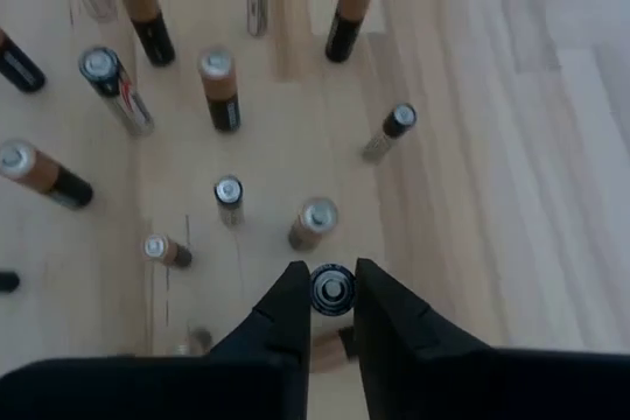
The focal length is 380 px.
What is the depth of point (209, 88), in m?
0.147
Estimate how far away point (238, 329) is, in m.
0.067
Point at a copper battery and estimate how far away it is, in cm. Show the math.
Pixel: (216, 58)
Endpoints: (204, 90), (236, 87)
Size in pixels = √((236 − 204)² + (90 − 87)²) = 32 px
True size ≈ 1.2 cm
Depth = focal length × true size / size in pixels = 380 × 1.2 / 32 = 14.2 cm
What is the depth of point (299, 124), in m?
0.190
